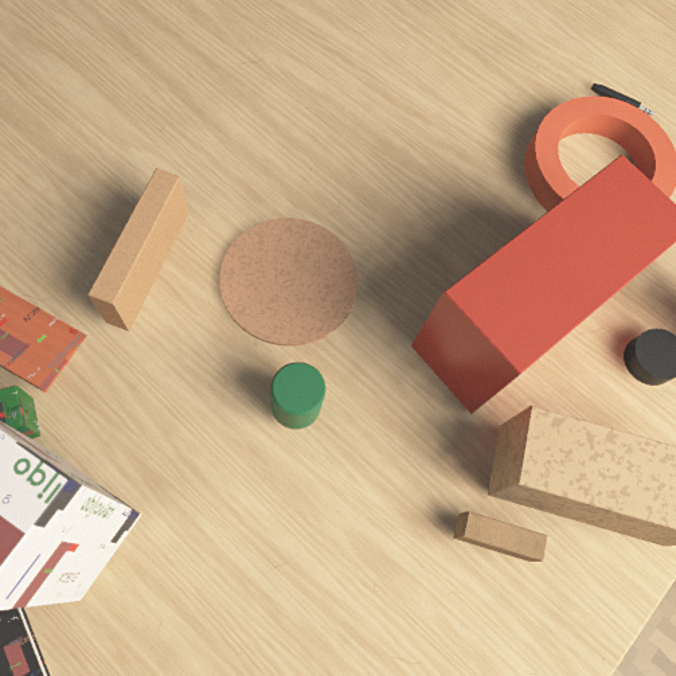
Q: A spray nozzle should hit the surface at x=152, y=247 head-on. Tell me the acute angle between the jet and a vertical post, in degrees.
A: around 90 degrees
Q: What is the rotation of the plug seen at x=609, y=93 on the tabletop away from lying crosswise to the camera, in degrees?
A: around 28 degrees
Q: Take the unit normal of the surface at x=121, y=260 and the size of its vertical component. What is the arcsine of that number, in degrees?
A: around 90 degrees
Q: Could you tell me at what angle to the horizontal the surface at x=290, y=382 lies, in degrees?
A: around 0 degrees
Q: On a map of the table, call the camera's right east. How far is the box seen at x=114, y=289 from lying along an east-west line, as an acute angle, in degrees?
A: around 70 degrees
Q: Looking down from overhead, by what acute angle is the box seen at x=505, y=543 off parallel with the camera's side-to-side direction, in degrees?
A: around 16 degrees
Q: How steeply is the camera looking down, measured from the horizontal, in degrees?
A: around 70 degrees
